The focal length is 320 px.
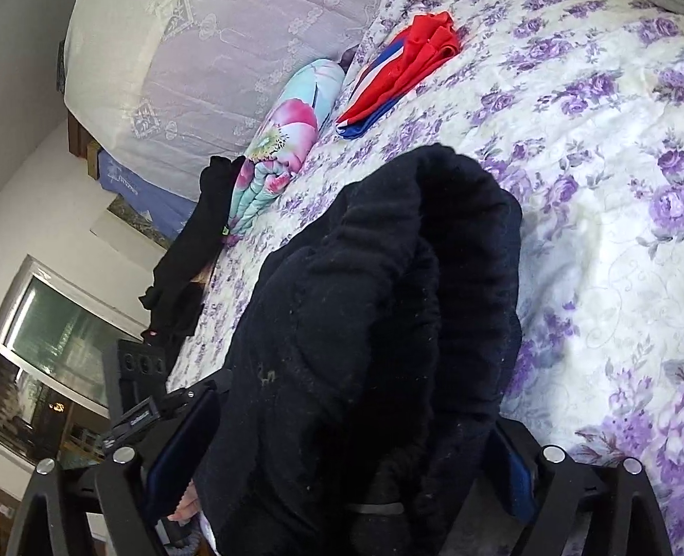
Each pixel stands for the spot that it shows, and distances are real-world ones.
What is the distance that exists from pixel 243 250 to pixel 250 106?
55.9 cm

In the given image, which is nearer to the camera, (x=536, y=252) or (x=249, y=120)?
(x=536, y=252)

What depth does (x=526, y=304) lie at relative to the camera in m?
0.103

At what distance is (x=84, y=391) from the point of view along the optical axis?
4.440 feet

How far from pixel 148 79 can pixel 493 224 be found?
1217 millimetres

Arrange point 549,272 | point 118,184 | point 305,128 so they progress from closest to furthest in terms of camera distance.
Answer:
point 549,272 < point 305,128 < point 118,184

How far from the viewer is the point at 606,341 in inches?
2.80

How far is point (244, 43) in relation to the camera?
0.697 m

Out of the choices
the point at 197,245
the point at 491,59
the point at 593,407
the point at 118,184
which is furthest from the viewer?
the point at 118,184

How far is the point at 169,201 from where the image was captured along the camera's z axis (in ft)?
4.832

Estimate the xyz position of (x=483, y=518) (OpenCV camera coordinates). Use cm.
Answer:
(4.6, 7.6, 7.3)

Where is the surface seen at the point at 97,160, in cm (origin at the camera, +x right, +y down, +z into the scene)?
(-145.1, -73.6, 138.9)

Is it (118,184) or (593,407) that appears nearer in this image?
(593,407)

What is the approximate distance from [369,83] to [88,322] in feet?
6.479

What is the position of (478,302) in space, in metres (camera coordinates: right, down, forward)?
(0.040, 0.007, 0.086)

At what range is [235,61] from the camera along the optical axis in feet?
2.452

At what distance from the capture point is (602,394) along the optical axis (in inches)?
2.53

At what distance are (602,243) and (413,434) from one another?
95 mm

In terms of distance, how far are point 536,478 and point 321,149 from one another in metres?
0.582

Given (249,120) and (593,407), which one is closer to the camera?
(593,407)

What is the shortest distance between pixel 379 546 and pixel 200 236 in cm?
90.4

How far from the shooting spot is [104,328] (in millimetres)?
1533

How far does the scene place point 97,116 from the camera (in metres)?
0.948
